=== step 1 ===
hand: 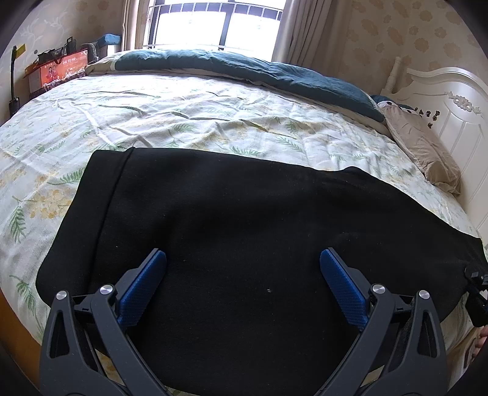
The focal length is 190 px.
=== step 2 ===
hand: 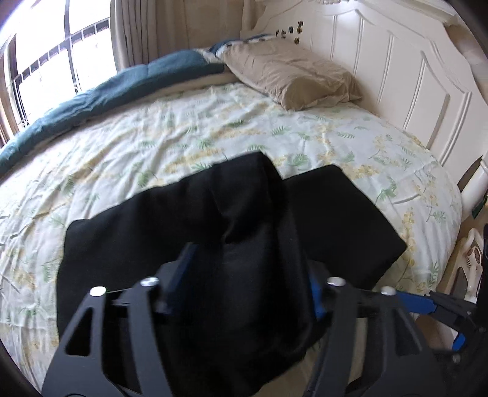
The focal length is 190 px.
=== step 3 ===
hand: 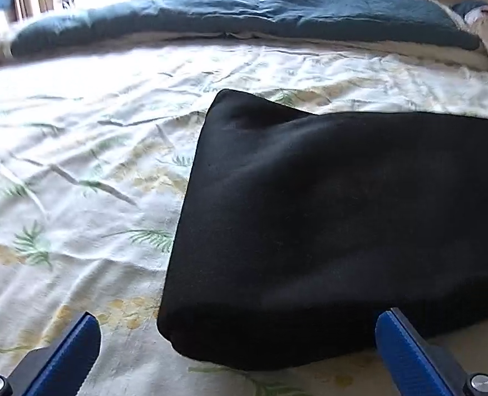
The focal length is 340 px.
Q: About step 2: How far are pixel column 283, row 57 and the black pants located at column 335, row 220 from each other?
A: I get 0.617 m.
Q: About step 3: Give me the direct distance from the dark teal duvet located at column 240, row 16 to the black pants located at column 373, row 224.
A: Roughly 0.712 m.
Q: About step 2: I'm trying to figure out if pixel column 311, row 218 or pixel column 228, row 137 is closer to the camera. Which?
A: Pixel column 311, row 218 sits closer.
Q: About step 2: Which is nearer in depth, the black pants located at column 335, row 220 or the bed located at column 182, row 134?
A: Closer: the black pants
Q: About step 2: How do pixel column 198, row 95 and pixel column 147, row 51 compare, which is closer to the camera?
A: Pixel column 198, row 95 is closest.
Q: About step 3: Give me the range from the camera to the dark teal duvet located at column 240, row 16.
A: It's about 0.724 m away.
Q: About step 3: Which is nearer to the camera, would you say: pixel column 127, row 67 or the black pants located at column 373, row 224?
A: The black pants located at column 373, row 224 is closer to the camera.
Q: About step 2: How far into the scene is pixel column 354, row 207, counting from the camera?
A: About 0.184 m.
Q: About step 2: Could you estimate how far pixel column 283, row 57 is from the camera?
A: Estimated at 0.514 m.
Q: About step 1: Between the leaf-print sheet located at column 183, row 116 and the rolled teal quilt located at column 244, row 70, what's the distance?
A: They're about 0.492 m apart.
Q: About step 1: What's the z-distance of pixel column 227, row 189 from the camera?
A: Maybe 0.144 m.
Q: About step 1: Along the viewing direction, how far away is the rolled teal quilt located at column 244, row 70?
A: 0.614 m from the camera.
